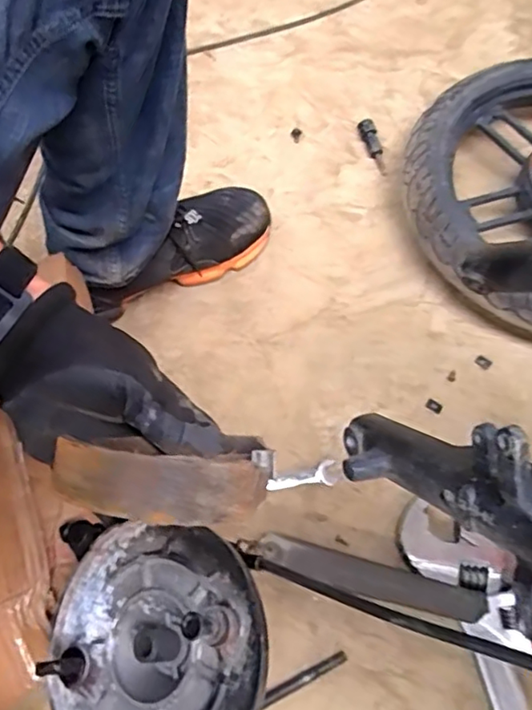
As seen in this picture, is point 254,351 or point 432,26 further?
point 432,26

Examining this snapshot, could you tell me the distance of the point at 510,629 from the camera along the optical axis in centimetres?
54.7

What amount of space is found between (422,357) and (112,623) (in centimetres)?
45.4

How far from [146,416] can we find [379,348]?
0.42 meters

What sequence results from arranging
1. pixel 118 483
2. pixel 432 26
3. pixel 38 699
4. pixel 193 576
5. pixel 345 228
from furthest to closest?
pixel 432 26
pixel 345 228
pixel 38 699
pixel 193 576
pixel 118 483

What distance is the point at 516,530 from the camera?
0.819 ft

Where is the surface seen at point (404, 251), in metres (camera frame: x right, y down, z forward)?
(0.168, -0.129, 0.723)

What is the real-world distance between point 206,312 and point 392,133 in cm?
36.0

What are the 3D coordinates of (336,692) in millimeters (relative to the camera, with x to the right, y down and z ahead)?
(61, 301, 548)

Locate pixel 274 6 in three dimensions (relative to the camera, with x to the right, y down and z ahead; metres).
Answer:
(0.011, -0.532, 0.865)

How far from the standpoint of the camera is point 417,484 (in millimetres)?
318

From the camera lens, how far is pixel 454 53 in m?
0.84

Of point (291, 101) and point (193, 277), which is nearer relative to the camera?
point (193, 277)

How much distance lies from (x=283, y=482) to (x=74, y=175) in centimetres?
36.4

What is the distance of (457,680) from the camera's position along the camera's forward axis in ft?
1.80

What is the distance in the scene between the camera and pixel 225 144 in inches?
30.34

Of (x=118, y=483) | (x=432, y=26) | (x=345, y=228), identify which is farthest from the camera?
(x=432, y=26)

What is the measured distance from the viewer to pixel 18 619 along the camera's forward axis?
355mm

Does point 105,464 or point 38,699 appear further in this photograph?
point 38,699

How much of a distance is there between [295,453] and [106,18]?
17.62 inches

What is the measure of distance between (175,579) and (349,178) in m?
0.58

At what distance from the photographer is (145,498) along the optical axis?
233 millimetres

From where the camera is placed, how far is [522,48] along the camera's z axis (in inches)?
34.20
